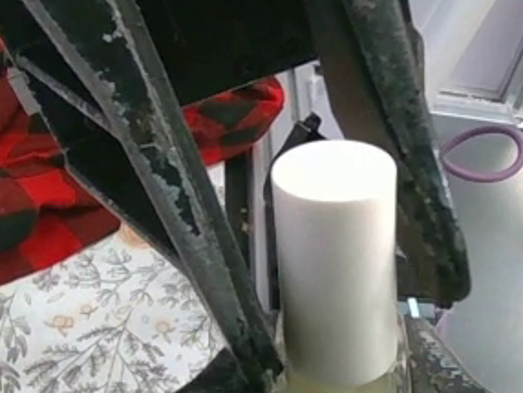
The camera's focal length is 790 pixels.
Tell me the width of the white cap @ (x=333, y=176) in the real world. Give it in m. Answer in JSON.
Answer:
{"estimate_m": 0.015}
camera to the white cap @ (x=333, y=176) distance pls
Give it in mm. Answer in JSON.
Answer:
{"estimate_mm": 97}
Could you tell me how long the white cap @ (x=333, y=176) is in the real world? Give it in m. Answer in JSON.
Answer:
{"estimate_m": 0.034}
